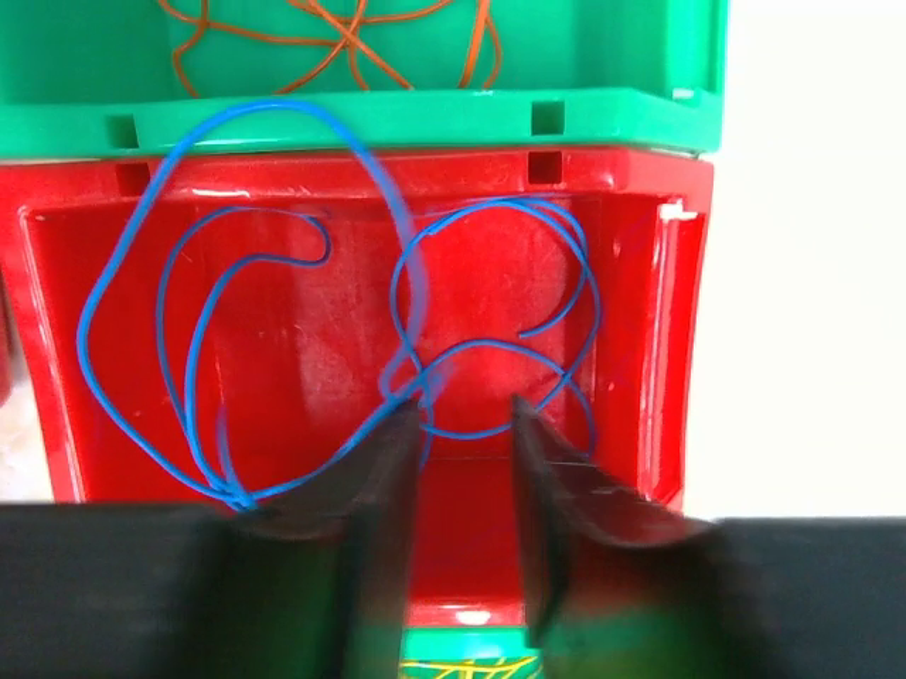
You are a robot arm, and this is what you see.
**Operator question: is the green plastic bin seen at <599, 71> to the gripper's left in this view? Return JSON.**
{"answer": false}

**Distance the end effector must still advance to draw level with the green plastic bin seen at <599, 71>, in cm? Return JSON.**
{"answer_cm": 9.2}

